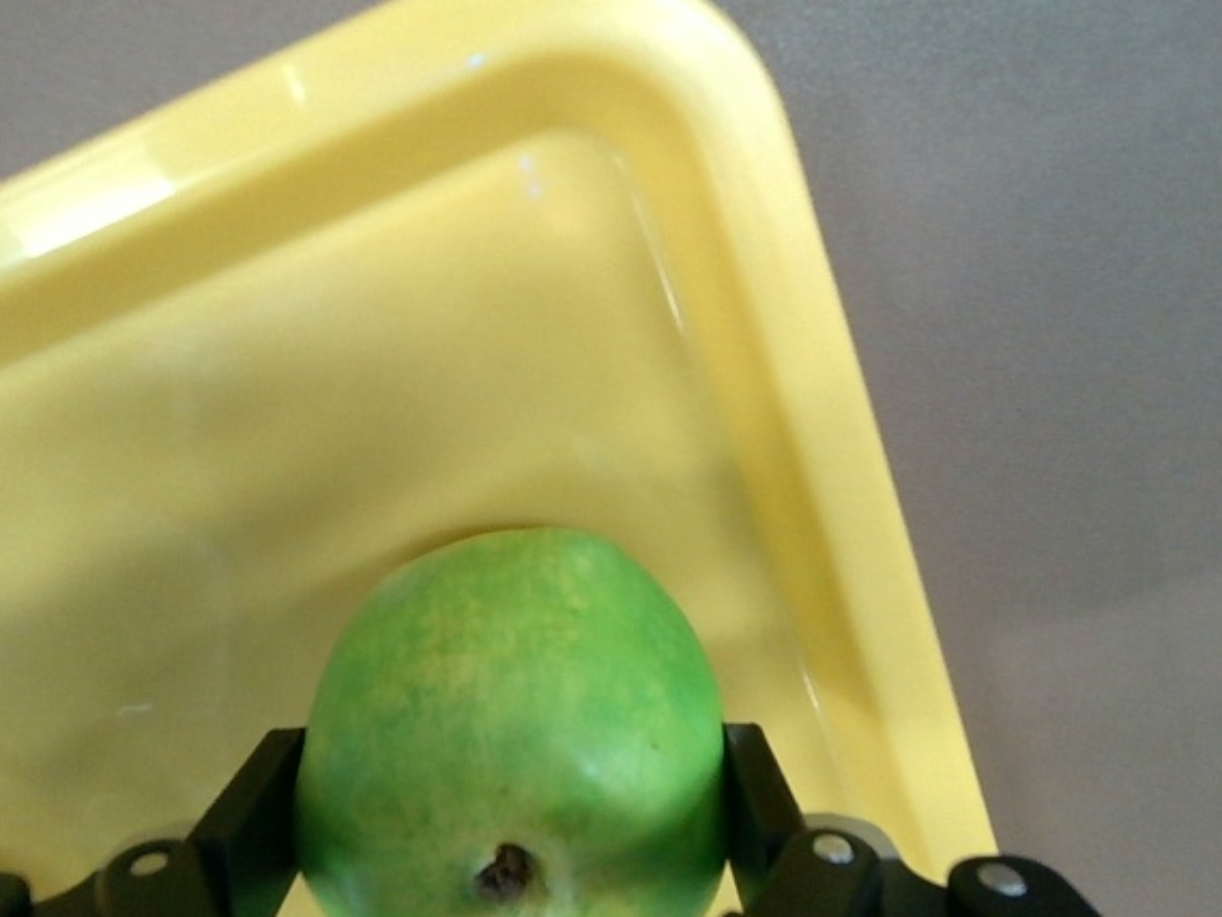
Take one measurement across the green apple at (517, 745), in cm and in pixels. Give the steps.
Actual size ≈ 6.9 cm
Edge pixels: (306, 745), (722, 745)
Size in the image = 722 - 306 = 416 px
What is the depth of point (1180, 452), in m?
0.173
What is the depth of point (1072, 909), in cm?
9.5
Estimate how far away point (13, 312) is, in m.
0.147
